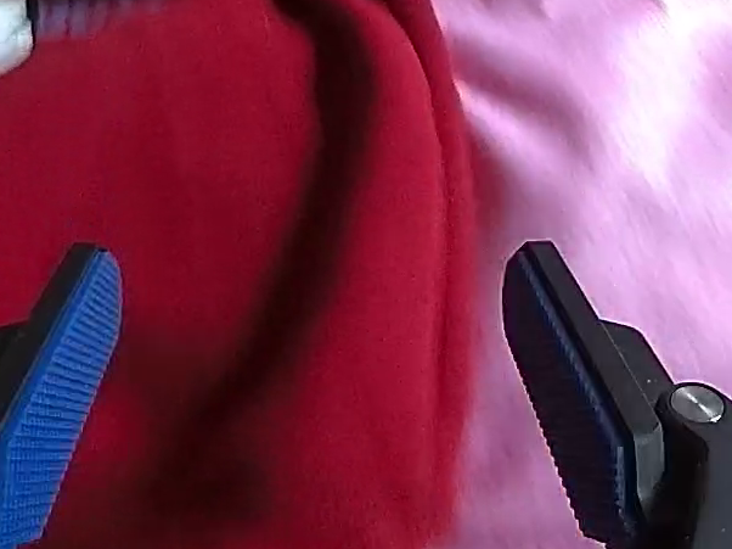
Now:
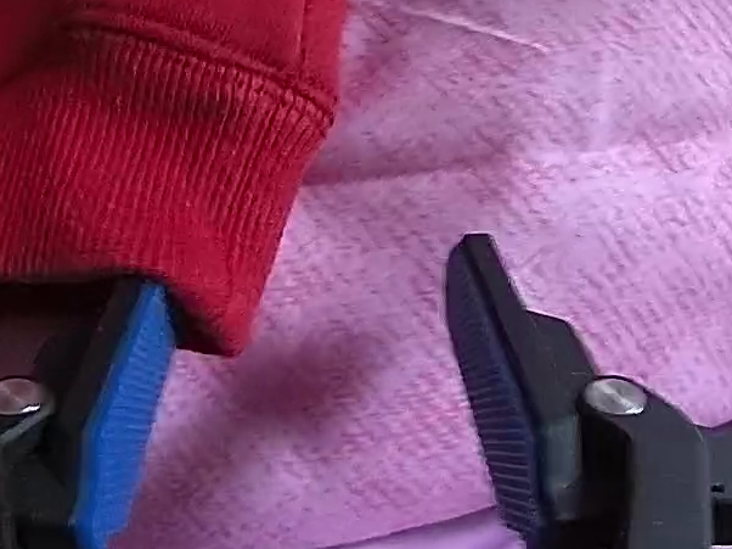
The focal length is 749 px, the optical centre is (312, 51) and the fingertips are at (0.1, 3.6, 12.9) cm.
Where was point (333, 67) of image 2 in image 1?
[459, 476]
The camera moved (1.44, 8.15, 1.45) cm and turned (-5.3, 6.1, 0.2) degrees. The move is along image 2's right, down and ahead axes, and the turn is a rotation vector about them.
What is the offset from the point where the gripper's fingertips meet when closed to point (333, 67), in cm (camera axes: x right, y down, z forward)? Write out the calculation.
In image 1: (459, 476)
Lens distortion: too large to triangulate
Depth by eye ≈ 14.3 cm
Right of the camera = (x − centre x) × depth / focal length = (333 − 312) × 14.3 / 749 = 0.4 cm
Down from the camera = (y − centre y) × depth / focal length = (67 − 51) × 14.3 / 749 = 0.3 cm
Offset = (right, down, depth) − fingertips = (0.4, 0.3, 14.3) − (0.1, 3.6, 12.9) = (0.3, -3.3, 1.4) cm
If I closed now, would that point be between the fingertips? no
